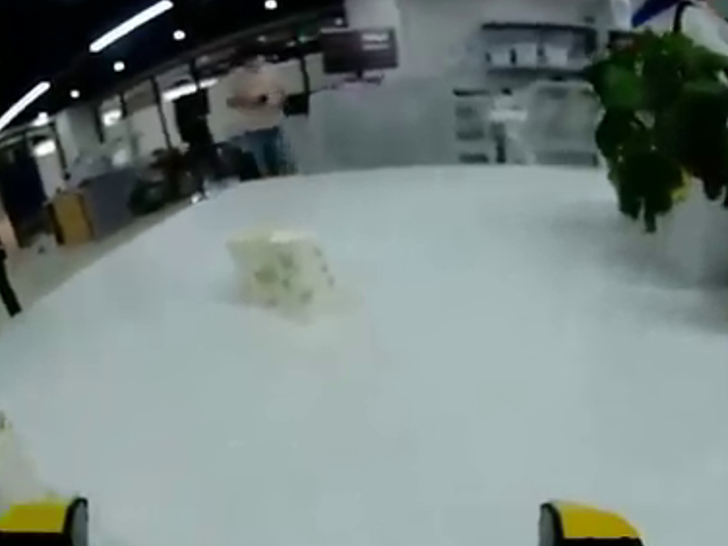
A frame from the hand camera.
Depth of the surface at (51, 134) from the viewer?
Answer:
190.1 inches
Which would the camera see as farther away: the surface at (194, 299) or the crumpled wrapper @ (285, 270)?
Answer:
The surface at (194, 299)
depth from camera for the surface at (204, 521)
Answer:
7.8 inches
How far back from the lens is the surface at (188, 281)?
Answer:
22.0 inches
